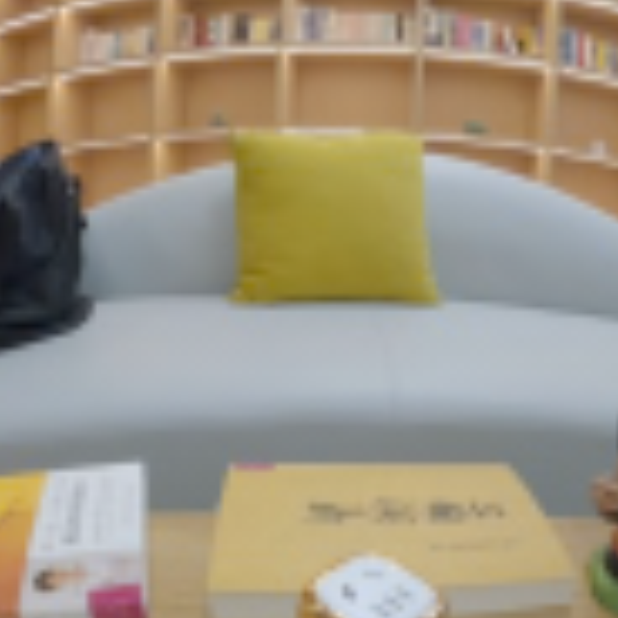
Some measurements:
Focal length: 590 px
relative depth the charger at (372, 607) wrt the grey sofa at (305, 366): -635 millimetres.
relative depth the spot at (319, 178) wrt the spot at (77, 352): 272 millimetres.
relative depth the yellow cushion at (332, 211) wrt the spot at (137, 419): 444 millimetres.
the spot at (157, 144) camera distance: 2496 millimetres.
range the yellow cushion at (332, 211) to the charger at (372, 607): 1007 millimetres.
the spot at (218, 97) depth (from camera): 2622 millimetres.
